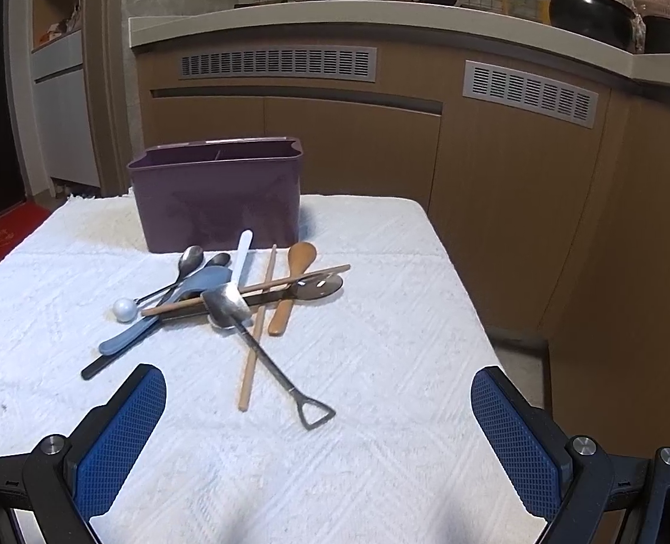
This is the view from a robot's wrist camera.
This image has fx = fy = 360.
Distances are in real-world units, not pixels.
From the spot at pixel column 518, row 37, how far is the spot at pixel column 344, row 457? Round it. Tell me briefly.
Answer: Looks like 0.74 m.
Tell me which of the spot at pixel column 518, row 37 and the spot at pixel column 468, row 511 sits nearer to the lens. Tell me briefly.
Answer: The spot at pixel column 468, row 511, I think.
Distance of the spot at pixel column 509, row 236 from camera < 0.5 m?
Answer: no
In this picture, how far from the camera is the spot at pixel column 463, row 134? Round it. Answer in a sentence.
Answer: I'd say 0.70 m.
